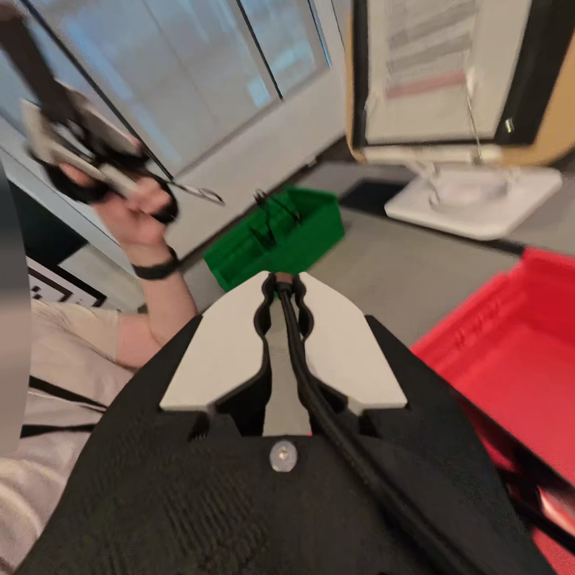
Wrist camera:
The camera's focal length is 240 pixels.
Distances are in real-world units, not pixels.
line length the spot at pixel <269, 249> to the spot at pixel <487, 484>	61 centimetres
farther-by the spot at pixel <181, 28> vs the spot at pixel <388, 11>	185 centimetres
line length the spot at pixel <411, 81> to the spot at pixel <388, 11>	9 centimetres
